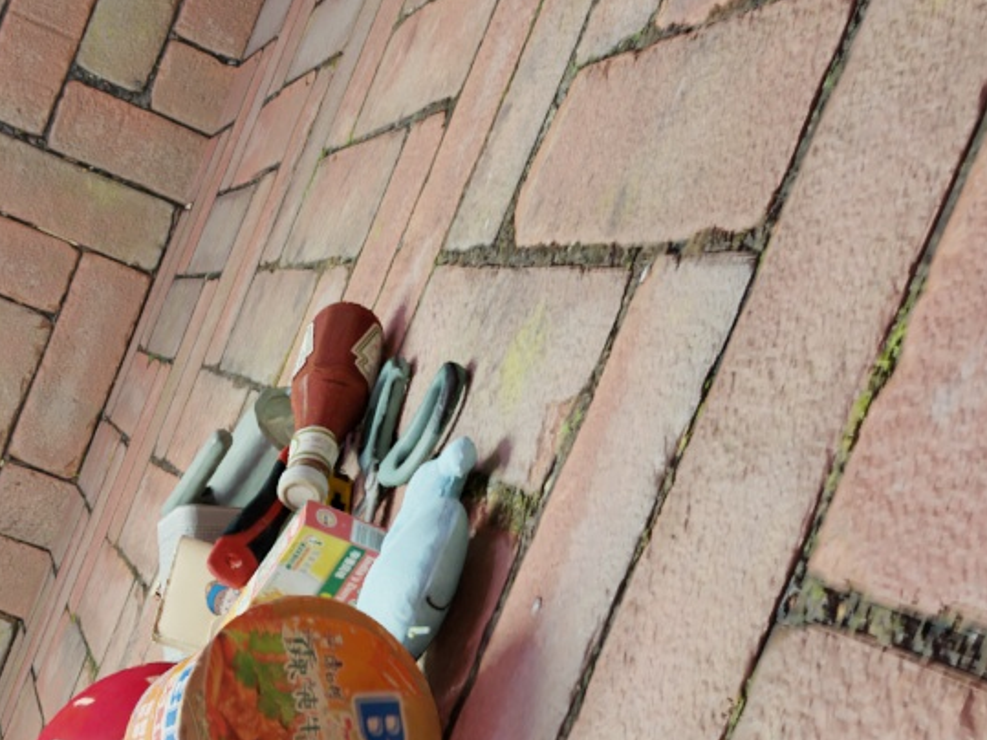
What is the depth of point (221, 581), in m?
1.222
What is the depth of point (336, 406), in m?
1.200
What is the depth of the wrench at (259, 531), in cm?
120.1
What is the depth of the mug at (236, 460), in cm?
131.8
